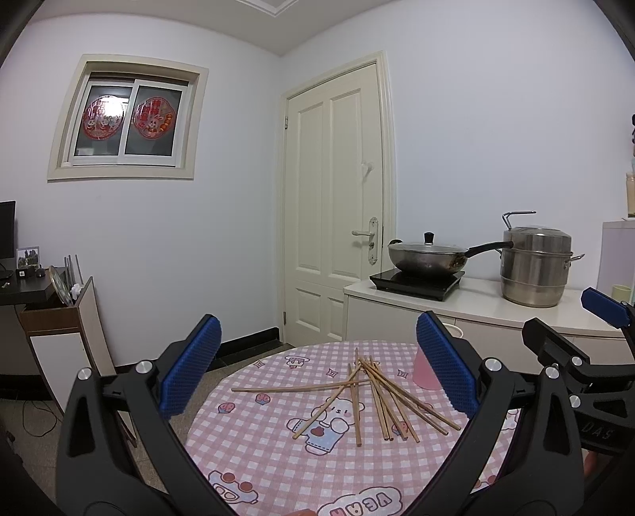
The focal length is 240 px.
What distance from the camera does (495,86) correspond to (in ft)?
2.482

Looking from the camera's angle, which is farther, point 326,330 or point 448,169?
point 326,330

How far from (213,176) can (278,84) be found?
103.4 cm

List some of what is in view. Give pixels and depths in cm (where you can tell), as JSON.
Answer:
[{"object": "wooden cabinet", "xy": [59, 317]}, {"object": "closed door", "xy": [337, 206], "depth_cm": 148.9}, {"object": "pink cup", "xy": [423, 371], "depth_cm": 37.5}, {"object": "pink checked cloth", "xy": [278, 448], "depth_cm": 24.4}]

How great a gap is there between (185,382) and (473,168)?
3.935 ft

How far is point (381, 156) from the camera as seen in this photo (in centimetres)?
124.1

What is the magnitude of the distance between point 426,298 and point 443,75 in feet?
3.672

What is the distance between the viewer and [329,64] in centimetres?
142.9

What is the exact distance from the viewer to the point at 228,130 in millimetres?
1548

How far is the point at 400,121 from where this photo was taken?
1.143 m

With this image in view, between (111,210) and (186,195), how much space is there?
1.699 feet

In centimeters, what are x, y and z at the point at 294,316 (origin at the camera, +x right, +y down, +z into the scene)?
(-19.6, 55.3, 183.5)

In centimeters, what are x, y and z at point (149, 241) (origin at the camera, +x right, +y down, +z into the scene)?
(-104.1, -1.8, 124.3)

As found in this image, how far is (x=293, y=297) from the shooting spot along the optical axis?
1.823 metres

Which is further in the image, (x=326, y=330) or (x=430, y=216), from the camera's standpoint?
(x=326, y=330)

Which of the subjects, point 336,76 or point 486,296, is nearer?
point 486,296

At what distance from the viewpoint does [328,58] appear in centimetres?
143.0

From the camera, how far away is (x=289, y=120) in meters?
1.737
